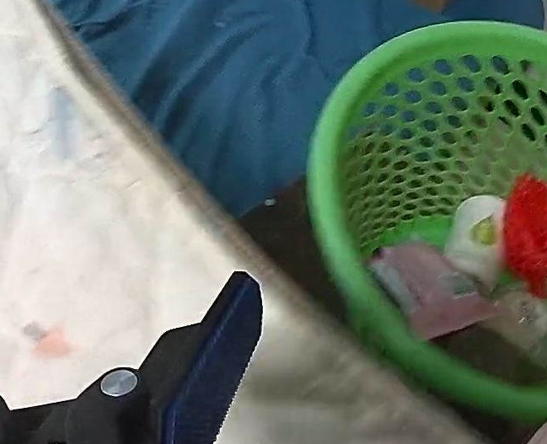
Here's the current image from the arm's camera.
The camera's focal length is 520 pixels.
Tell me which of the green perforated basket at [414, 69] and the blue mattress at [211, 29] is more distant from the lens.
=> The blue mattress, by depth.
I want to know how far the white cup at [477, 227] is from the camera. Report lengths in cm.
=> Close to 43.8 centimeters.
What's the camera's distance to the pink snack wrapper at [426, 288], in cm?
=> I'd estimate 36.7 centimeters.
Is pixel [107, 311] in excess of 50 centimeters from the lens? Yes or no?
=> no
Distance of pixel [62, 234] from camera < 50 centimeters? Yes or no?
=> yes
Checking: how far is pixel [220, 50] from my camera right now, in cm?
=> Its depth is about 68.7 centimeters.
